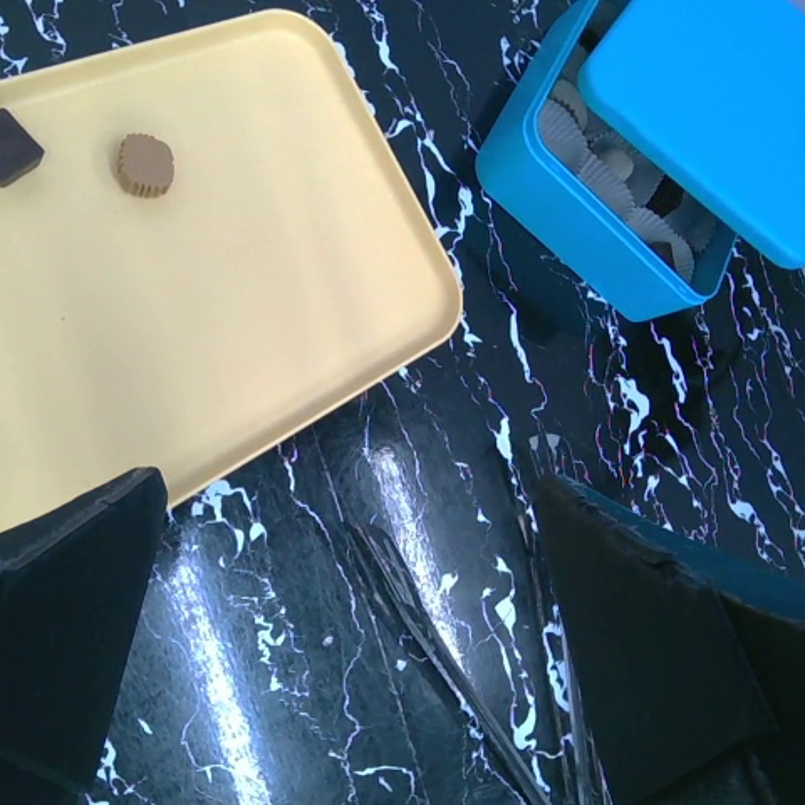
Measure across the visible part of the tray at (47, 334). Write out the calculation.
Physical span ~ 23.1 cm
Opposite edges: (74, 63), (189, 497)
Apparent span = sqrt((189 - 74)**2 + (497 - 63)**2) = 449 px
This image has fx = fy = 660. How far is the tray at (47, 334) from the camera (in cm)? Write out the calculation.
Distance = focal length * physical span / apparent span = 660 * 23.1 / 449 = 34.0 cm
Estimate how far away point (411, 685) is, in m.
0.380
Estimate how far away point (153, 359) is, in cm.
33.8
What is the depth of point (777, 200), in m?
0.402
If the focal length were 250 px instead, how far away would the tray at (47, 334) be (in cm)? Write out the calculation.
Distance = focal length * physical span / apparent span = 250 * 23.1 / 449 = 12.9 cm
